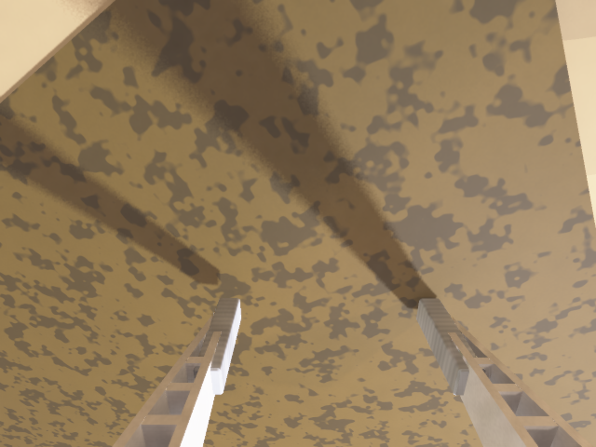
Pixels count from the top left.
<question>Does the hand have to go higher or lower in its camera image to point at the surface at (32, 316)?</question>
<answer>Down</answer>
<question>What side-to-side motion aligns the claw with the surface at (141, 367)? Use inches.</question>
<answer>Left 3.0in</answer>
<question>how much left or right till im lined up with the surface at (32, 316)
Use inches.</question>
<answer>Left 4.5in</answer>
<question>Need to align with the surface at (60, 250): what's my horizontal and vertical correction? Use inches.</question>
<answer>Left 3.5in, up 0.6in</answer>
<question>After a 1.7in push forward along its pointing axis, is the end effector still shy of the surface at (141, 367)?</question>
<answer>No</answer>
